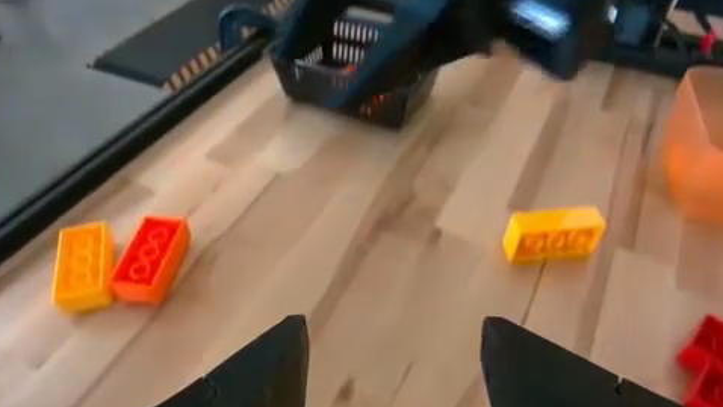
- Assuming the black basket at 315,74 stays put, should the yellow-orange block at 557,232 be carried down or up in the picture to reach it?
- Up
- On the image's horizontal axis, does the black basket at 315,74 fall left or right of the yellow-orange block at 557,232?
- Left
- Given a 1 cm finger opening, is the yellow-orange block at 557,232 narrow enough?
- No
